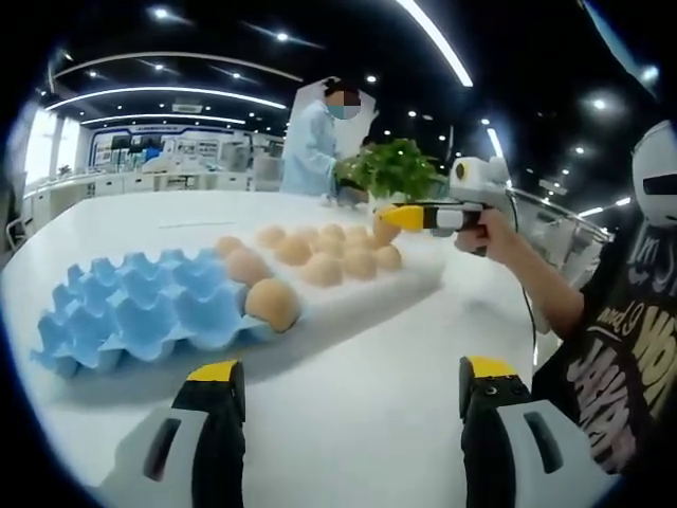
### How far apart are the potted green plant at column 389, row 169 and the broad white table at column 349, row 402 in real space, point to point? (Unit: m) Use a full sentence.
The actual distance between the potted green plant at column 389, row 169 and the broad white table at column 349, row 402 is close to 0.739 m.

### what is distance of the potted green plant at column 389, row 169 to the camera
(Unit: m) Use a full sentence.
The distance from the camera to the potted green plant at column 389, row 169 is 0.724 m.

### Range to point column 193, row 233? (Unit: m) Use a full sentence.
Seen from the camera, point column 193, row 233 lies at a depth of 0.338 m.

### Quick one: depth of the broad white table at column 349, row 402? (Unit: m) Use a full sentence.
The camera's distance to the broad white table at column 349, row 402 comes out to 0.120 m.

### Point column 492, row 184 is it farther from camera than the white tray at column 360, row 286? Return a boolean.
true

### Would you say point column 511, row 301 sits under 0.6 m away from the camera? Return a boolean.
true

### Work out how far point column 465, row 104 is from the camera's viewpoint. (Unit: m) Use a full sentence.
The scene depth at point column 465, row 104 is 2.642 m.

